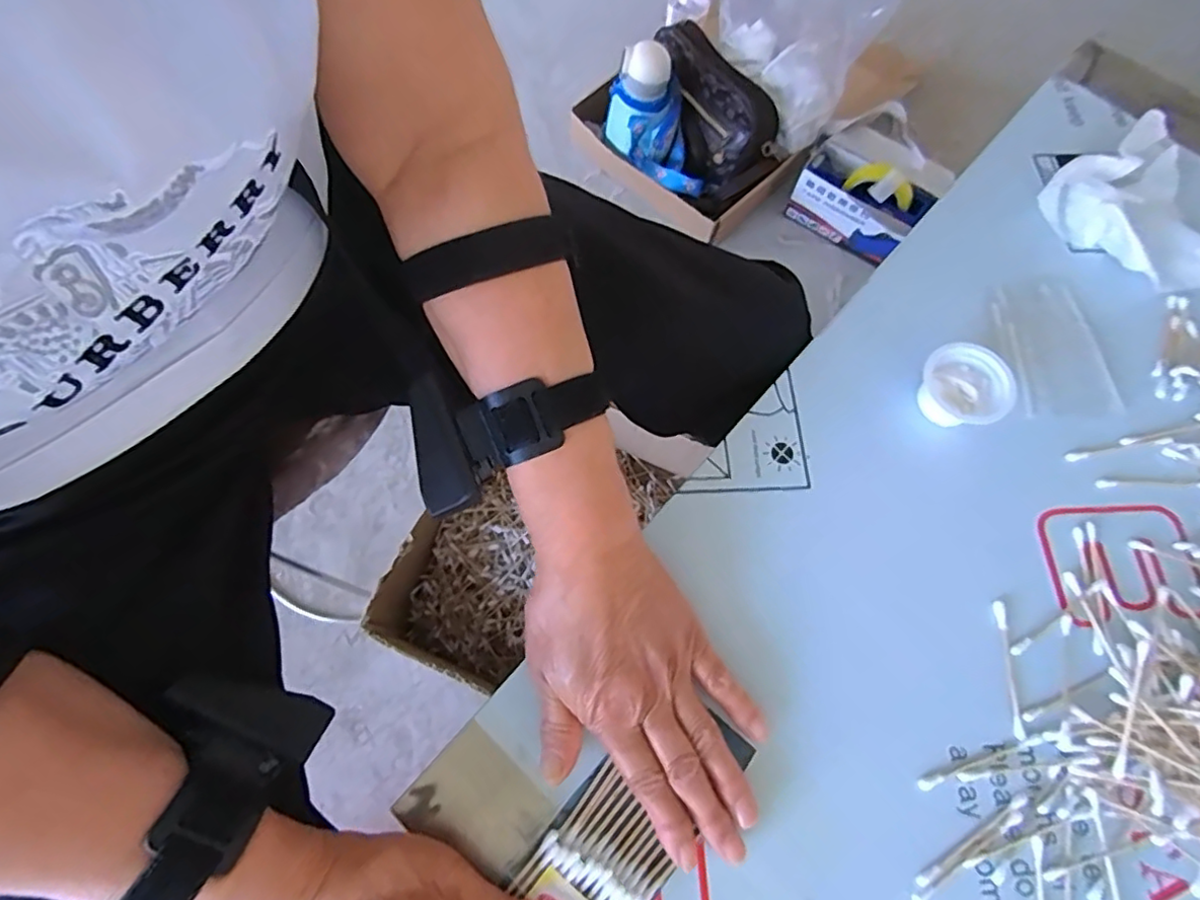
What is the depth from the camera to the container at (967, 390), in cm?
37.6
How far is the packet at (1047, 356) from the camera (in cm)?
40.8
